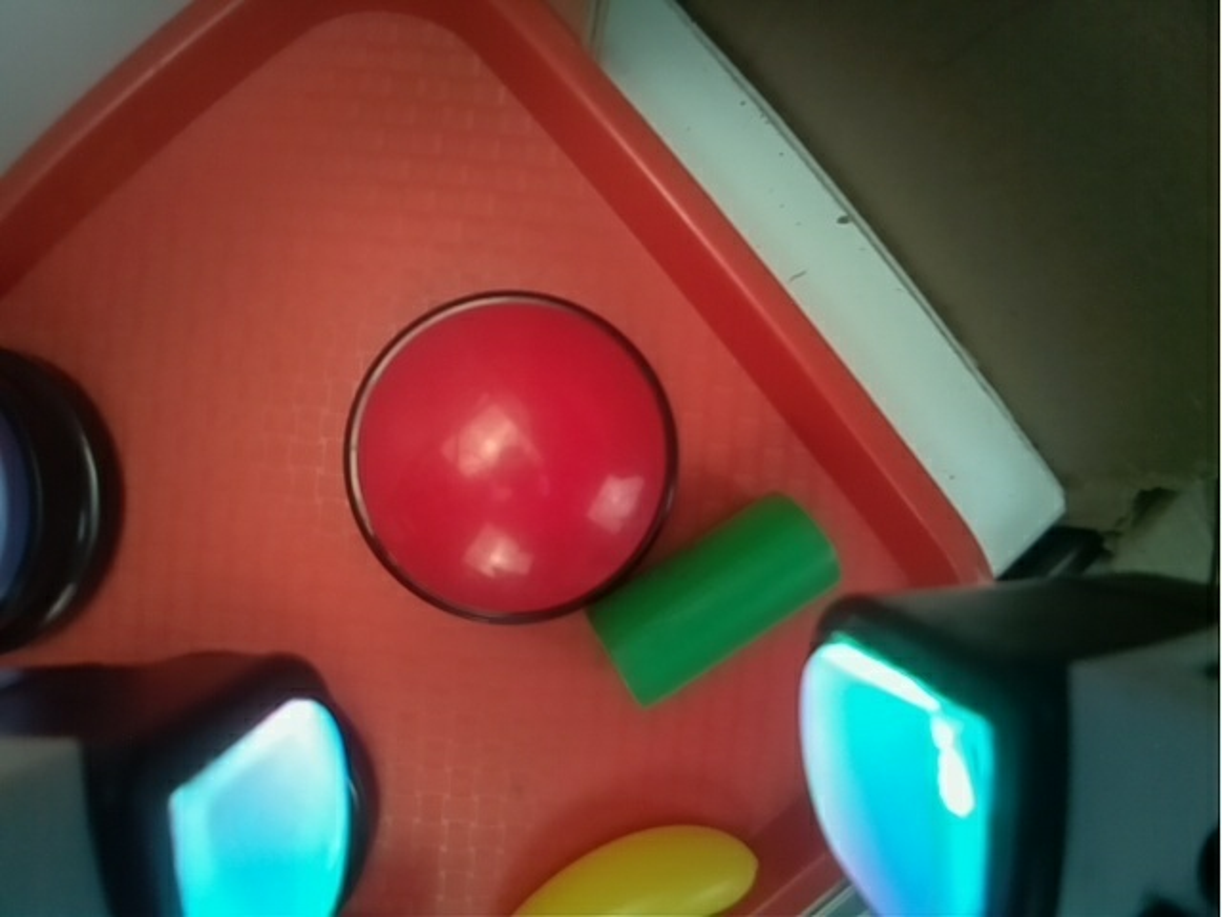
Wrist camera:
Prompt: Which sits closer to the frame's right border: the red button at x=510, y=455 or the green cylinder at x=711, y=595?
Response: The green cylinder

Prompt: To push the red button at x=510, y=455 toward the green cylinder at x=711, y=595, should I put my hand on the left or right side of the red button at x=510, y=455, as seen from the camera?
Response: Left

